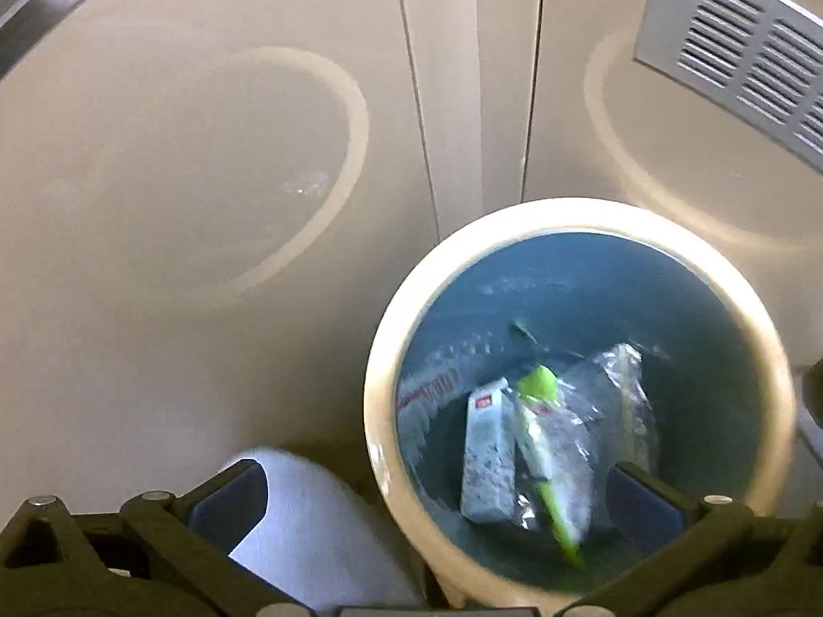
In the real world, the longest dimension of the pale floral box is about 5.2in.
Of the grey vent grille and the round trash bin, the more remote from the camera is the round trash bin.
